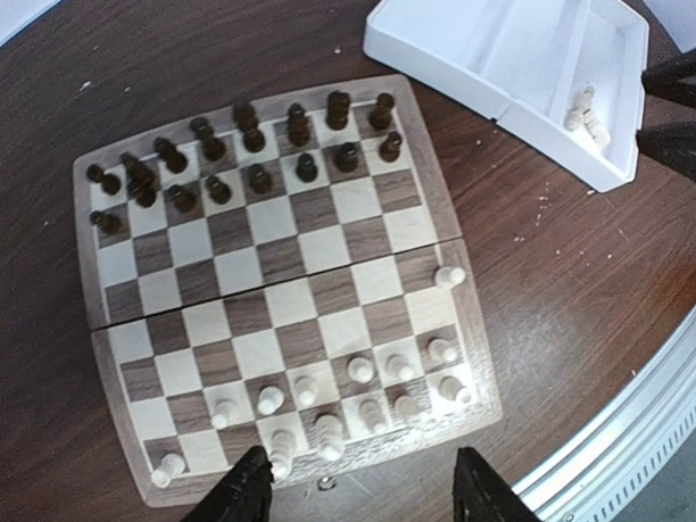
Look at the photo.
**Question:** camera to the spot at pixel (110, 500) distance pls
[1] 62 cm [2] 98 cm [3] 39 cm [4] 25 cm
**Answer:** [4]

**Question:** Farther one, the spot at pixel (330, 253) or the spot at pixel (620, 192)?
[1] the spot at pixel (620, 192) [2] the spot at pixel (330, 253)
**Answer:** [1]

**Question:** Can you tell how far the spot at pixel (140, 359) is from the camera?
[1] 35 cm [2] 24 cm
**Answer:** [2]

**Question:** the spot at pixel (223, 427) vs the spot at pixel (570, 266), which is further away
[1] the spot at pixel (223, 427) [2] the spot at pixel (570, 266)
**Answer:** [2]

